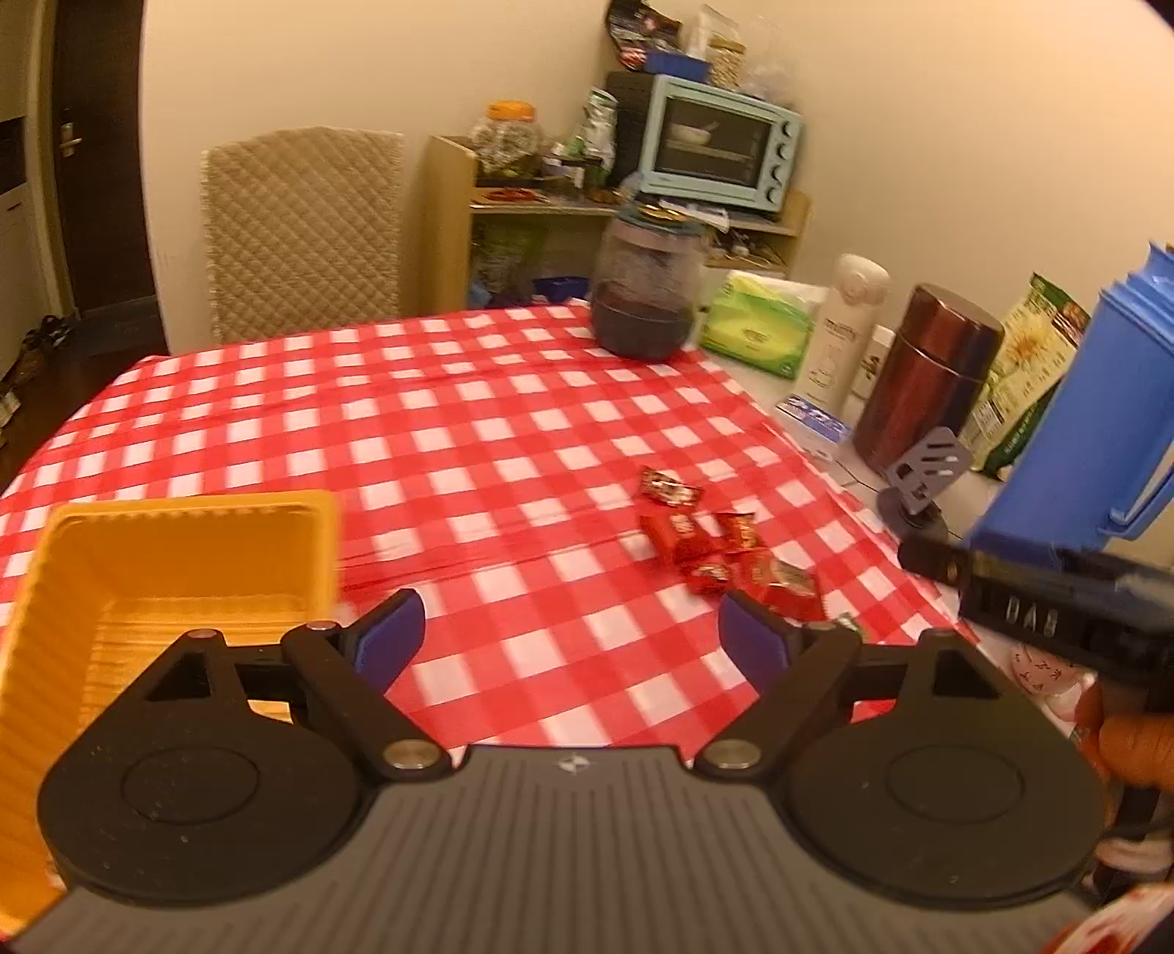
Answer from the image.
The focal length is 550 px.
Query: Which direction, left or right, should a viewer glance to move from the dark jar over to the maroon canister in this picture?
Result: right
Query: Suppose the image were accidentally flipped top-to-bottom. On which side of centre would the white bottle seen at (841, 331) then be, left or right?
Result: right
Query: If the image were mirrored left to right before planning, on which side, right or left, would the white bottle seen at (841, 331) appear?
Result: left
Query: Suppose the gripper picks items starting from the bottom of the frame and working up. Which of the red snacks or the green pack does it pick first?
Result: the red snacks
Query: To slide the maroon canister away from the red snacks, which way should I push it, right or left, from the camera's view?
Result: right
